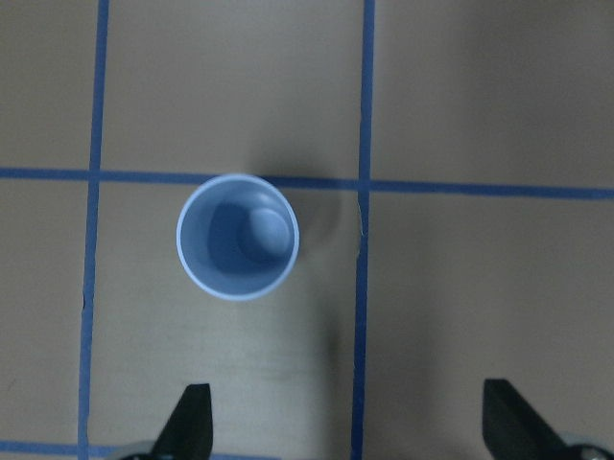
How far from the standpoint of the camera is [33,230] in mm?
397

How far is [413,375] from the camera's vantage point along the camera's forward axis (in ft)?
1.248

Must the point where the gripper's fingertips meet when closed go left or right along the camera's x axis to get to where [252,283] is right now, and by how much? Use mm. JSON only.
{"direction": "left", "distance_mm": 54}

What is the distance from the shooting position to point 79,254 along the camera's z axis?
39.5cm

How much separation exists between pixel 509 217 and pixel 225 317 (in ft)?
0.851

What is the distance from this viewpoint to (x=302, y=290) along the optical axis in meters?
0.387

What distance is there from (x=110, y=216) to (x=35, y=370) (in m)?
0.154

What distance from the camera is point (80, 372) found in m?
0.393

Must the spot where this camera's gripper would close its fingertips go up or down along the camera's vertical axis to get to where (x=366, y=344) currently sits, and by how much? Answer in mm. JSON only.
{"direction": "down", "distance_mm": 40}

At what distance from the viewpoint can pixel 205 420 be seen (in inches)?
5.43

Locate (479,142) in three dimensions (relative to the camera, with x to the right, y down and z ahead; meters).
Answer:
(0.145, -0.077, 0.381)

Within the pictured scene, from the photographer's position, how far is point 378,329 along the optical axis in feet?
1.255

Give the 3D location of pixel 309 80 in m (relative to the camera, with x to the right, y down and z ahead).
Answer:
(0.000, -0.133, 0.388)

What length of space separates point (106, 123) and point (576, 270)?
42.7 cm

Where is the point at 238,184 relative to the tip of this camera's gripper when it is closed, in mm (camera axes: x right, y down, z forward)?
(-63, -91, 158)

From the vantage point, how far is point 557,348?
0.375 meters

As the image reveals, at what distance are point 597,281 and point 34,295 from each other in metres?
0.490

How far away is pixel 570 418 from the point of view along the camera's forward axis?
14.71 inches

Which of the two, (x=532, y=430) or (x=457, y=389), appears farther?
(x=457, y=389)

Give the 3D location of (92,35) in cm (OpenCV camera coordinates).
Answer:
(-19.4, -17.5, 39.6)

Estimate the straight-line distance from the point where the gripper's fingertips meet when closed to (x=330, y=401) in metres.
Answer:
0.240

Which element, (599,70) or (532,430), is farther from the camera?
(599,70)

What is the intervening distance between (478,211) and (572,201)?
0.260ft

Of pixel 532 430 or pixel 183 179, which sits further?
pixel 183 179

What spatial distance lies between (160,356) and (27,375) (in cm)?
12.2
